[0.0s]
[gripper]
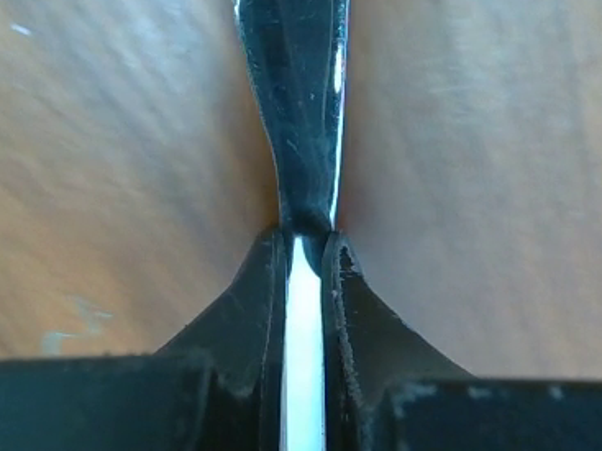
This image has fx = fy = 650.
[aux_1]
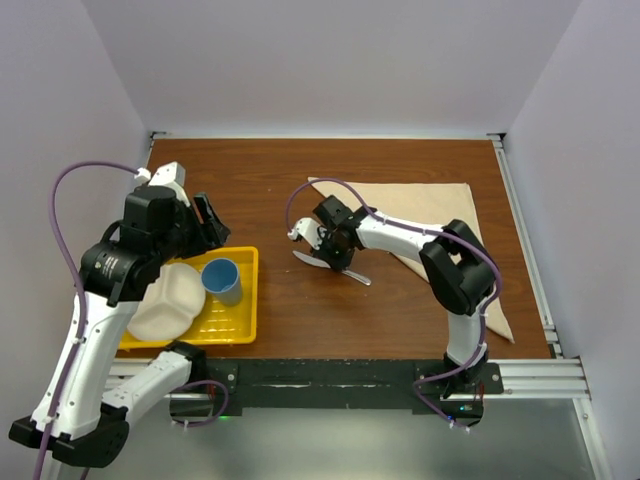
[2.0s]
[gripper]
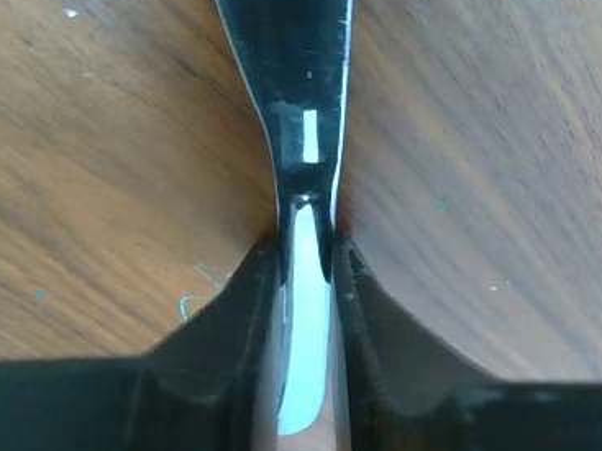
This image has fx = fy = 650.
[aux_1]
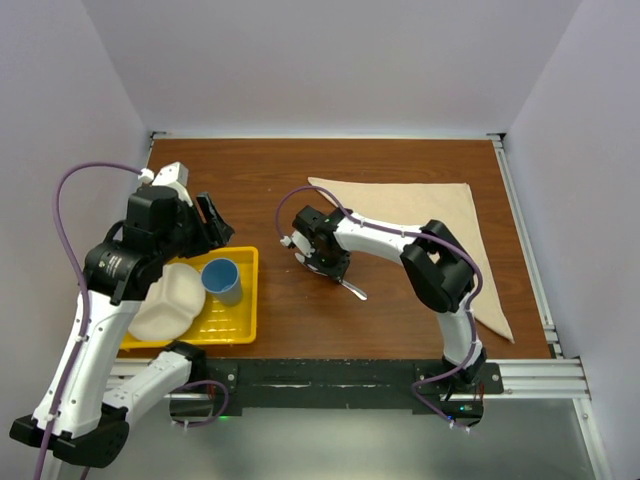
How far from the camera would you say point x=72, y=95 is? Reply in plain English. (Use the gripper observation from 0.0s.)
Point x=72, y=95 lies at roughly 5.2 in from the camera.
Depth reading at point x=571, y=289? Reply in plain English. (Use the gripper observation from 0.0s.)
Judging by eye, point x=571, y=289 is 6.3 in from the camera.
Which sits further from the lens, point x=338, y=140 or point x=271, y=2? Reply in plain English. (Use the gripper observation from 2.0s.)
For point x=271, y=2 versus point x=338, y=140, the deeper object is point x=338, y=140.
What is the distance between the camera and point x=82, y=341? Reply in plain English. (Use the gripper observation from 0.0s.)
The estimated depth of point x=82, y=341 from the camera is 6.8 in.
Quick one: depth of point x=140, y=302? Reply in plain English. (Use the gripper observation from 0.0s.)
The z-distance from the camera to point x=140, y=302 is 6.5 in.
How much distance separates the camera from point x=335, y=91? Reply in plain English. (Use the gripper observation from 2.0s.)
From the lens, point x=335, y=91 is about 4.3 in away.
